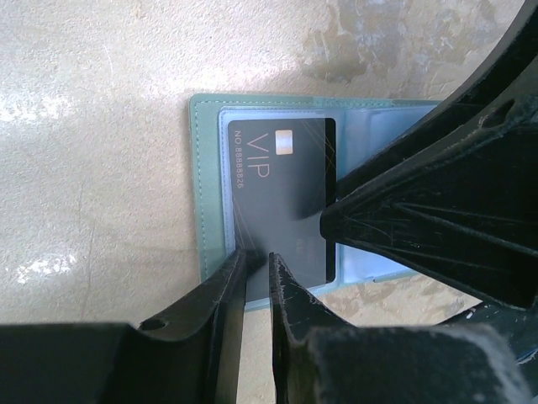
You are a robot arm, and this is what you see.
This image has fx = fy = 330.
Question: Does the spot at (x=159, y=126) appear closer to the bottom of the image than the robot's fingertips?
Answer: No.

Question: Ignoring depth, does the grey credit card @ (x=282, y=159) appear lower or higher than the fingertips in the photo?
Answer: In the photo, the grey credit card @ (x=282, y=159) appears higher than the fingertips.

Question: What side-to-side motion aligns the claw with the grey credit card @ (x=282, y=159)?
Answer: About 1.2 centimetres to the right.

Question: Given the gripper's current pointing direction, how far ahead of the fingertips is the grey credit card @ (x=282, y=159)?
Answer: Roughly 3.8 centimetres.

